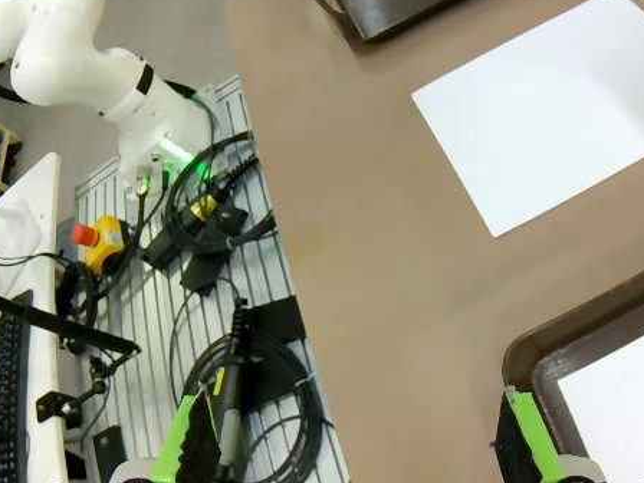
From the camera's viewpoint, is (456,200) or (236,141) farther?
(236,141)

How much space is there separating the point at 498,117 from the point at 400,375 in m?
0.29

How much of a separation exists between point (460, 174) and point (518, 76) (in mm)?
138

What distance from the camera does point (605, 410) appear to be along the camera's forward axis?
0.36 metres

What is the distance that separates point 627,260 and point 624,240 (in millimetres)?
20

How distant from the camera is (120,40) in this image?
9.991 feet

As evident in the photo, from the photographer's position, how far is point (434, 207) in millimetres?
514

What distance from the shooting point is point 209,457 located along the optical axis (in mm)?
129

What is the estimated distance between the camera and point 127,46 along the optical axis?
2941 millimetres

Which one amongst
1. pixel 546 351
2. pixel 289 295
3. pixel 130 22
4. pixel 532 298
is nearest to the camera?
pixel 546 351

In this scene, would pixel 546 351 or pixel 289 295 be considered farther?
pixel 289 295

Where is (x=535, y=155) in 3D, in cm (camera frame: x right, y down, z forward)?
(21.1, -8.6, 48.2)

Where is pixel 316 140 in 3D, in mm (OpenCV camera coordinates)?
(-7, -123, 626)

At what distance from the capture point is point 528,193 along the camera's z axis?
471mm

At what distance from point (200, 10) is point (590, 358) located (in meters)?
2.83

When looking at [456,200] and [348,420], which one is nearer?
[348,420]

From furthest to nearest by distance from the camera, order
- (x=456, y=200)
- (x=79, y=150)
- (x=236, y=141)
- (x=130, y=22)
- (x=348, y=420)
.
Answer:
(x=130, y=22) > (x=79, y=150) > (x=236, y=141) > (x=456, y=200) > (x=348, y=420)

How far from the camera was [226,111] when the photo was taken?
3.147 feet

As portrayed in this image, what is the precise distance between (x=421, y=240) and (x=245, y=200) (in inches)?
16.52

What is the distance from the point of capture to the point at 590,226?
1.409ft

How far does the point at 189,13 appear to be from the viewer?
8.942 ft

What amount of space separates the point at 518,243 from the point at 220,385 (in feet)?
1.39

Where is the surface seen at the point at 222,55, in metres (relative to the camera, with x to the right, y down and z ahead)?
(-0.488, -0.892, 2.367)
